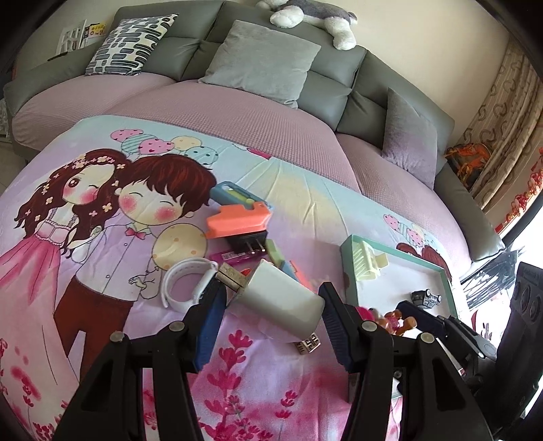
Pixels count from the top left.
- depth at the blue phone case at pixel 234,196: 23.4 centimetres
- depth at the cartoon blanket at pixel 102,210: 19.6 centimetres
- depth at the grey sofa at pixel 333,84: 77.6 centimetres
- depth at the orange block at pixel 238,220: 20.1 centimetres
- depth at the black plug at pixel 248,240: 22.5 centimetres
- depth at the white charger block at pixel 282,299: 9.6 centimetres
